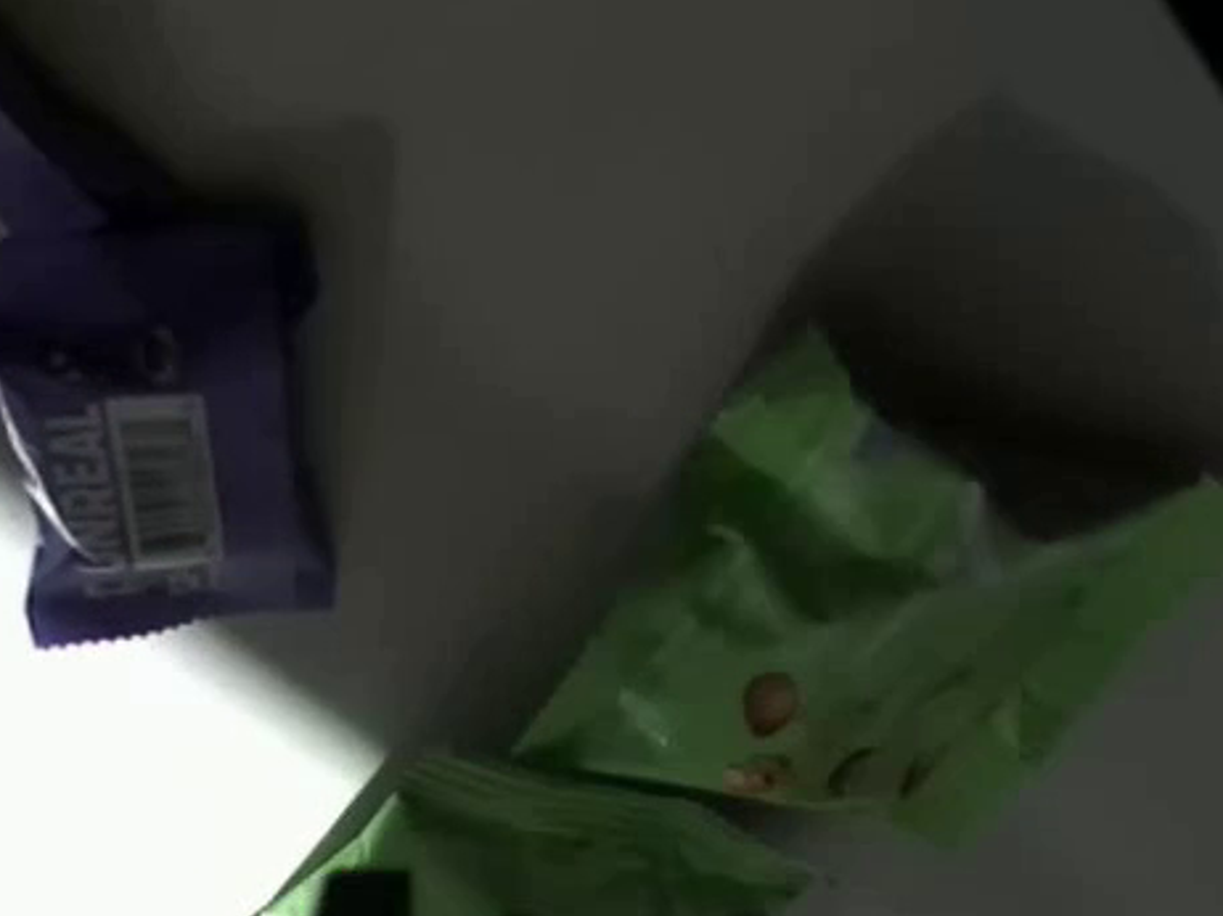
### Considering the location of the dark purple sachet seen at (136, 319), what displacement along the camera's left/right, up/down and forward/back would the green sachet seen at (594, 893) need to reach it?
1) left 6.4 cm, down 8.5 cm, back 7.7 cm
2) right 6.4 cm, up 8.5 cm, back 7.7 cm
3) left 6.4 cm, up 8.5 cm, back 7.7 cm
4) right 6.4 cm, down 8.5 cm, back 7.7 cm
3

### Is the dark purple sachet seen at (136, 319) too wide to go between the gripper's fingers at their full opening of 2.3 cm?
1) No
2) Yes
2

